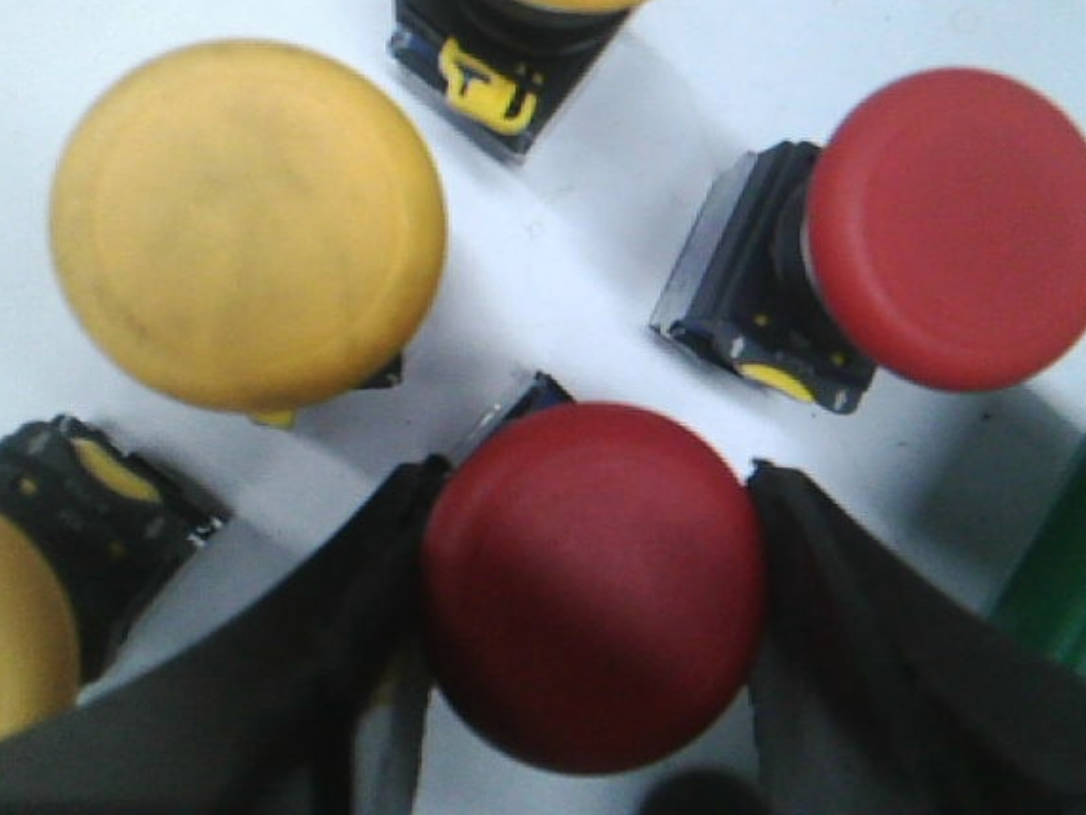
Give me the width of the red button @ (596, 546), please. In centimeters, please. Somewhere near 3.7 cm.
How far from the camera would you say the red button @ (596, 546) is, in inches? I'd estimate 3.9 in.
